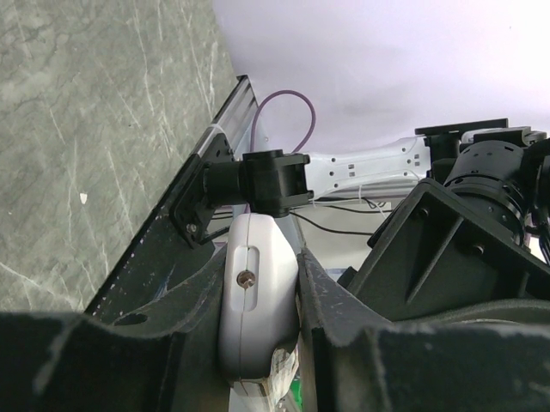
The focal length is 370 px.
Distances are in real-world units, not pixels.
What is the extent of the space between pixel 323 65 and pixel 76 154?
1.611 feet

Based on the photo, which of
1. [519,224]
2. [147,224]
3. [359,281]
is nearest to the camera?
[359,281]

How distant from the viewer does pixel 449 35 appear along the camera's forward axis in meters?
0.62

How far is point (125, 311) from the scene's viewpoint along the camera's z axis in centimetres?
38.0

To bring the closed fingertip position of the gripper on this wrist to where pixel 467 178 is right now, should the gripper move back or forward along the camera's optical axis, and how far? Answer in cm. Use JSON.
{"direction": "forward", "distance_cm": 9.1}

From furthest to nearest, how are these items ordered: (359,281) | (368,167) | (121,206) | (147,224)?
(368,167) > (147,224) > (121,206) > (359,281)

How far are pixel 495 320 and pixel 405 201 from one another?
66mm

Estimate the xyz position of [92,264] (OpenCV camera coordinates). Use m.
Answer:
(-0.169, 0.055, 0.347)

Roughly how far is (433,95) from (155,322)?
0.74m

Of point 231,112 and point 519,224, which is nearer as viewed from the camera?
point 519,224

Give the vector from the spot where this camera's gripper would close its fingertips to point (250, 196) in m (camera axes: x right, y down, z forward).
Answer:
(-0.031, -0.032, 0.353)

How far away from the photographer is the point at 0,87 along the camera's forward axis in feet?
0.92

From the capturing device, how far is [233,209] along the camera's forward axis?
1.901 feet

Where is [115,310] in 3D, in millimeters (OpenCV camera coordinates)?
(-157, 103, 368)

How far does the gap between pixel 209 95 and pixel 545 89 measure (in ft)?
1.99

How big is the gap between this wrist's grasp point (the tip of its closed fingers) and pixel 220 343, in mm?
58

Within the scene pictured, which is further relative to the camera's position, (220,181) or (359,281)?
(220,181)

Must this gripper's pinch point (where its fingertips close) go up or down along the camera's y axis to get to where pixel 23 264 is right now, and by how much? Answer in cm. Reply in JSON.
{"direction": "down", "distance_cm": 2.7}

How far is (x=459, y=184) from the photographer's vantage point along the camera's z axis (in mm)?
236

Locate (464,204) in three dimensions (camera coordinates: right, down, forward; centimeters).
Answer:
(8.8, -0.1, 16.9)

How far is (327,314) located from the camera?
0.280 ft

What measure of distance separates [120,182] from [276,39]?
42.5cm

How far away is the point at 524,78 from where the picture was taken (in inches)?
25.75

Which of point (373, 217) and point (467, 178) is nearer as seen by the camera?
point (467, 178)

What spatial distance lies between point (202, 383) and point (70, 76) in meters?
0.34

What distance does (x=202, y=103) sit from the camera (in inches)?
22.26

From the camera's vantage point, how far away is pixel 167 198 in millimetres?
464
